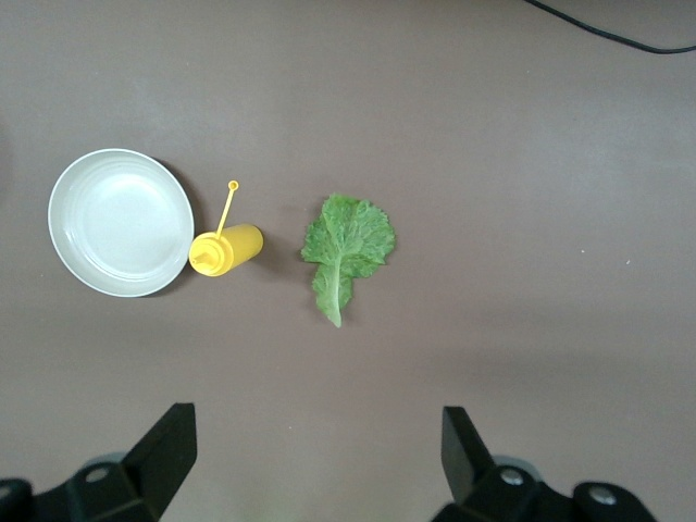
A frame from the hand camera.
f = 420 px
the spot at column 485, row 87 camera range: 54.4 cm.
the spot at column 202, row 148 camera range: 56.6 cm.
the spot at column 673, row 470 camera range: 62.5 cm.
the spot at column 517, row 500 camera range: 9.6 cm.
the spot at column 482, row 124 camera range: 55.1 cm.
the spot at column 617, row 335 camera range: 59.3 cm.
